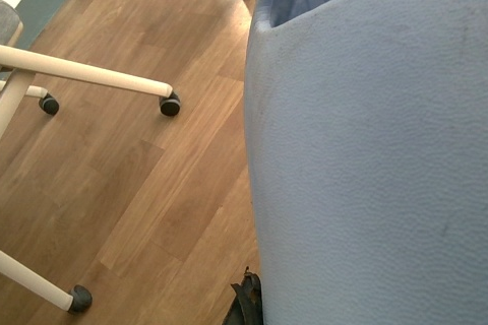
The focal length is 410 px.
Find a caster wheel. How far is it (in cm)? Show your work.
Position in the image: (82, 299)
Edge pixels: (79, 312), (82, 286)
Size in pixels = √((82 - 79)² + (312 - 286)²) = 26 px
Actual size ≈ 4.7 cm
Distance = focal length × actual size / size in pixels = 410 × 4.7 / 26 = 74.1 cm
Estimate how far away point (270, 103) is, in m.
0.075
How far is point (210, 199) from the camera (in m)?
0.752
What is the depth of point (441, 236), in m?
0.060
